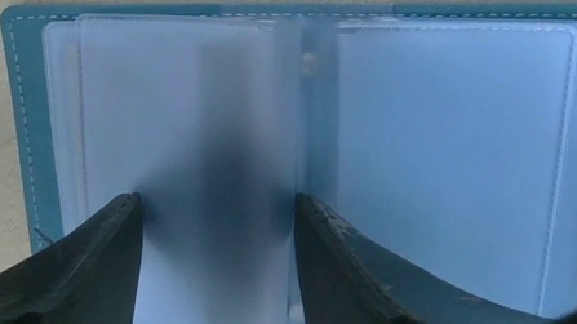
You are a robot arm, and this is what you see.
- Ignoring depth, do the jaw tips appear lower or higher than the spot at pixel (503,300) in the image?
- Higher.
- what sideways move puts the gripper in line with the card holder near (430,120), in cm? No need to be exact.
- Right: 5 centimetres.
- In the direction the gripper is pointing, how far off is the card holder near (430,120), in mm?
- 7 millimetres.
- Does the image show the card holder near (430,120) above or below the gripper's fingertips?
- Above.
